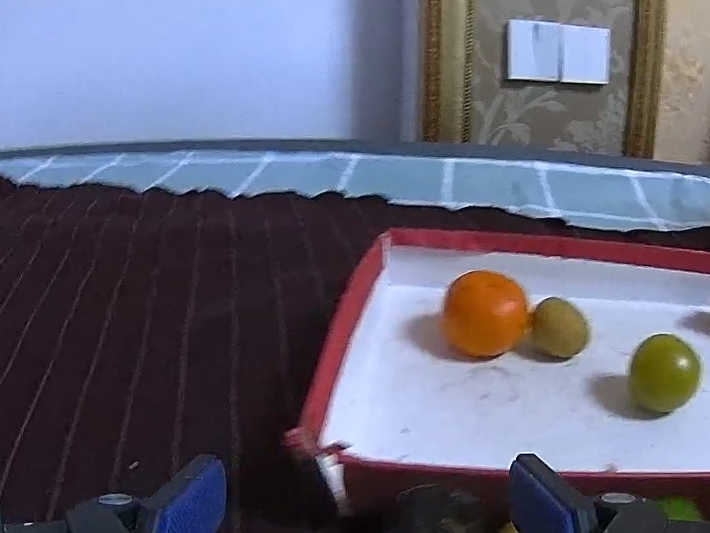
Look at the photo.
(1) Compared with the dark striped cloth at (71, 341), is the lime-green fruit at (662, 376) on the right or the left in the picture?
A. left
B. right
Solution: B
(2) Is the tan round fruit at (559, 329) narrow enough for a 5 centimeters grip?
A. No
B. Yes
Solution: B
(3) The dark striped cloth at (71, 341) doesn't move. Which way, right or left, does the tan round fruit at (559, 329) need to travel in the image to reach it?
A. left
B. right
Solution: A
